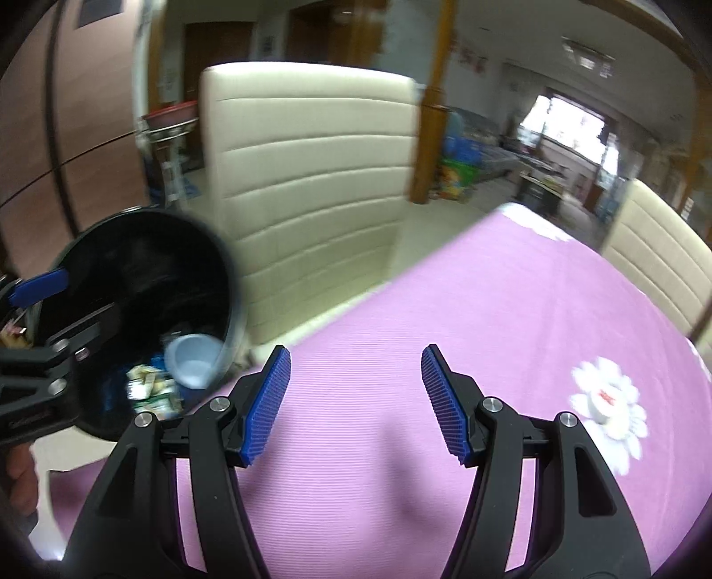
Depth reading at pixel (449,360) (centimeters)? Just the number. 19.5
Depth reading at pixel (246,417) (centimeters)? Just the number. 7.2
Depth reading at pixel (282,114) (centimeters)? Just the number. 31.7
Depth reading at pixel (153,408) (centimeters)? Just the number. 23.8
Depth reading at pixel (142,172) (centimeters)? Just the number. 87.8
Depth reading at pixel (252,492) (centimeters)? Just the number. 11.0
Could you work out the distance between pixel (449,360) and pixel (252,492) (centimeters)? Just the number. 16.2
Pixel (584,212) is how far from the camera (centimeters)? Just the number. 359.6
